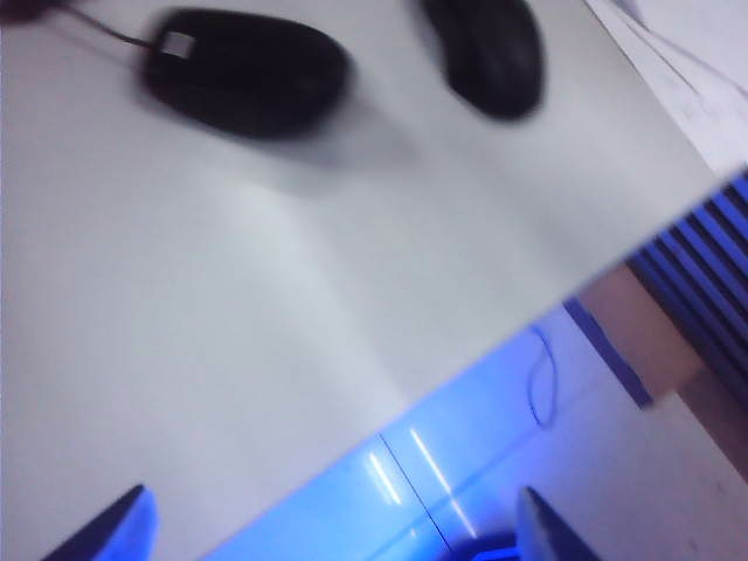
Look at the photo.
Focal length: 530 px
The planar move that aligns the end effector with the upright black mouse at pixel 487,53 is 0.07 m right and 0.04 m up.
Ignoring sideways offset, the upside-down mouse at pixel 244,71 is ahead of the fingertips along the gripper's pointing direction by 0.22 m.
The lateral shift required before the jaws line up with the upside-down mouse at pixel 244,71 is 0.06 m left.
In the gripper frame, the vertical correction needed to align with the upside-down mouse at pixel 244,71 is 0.04 m up.
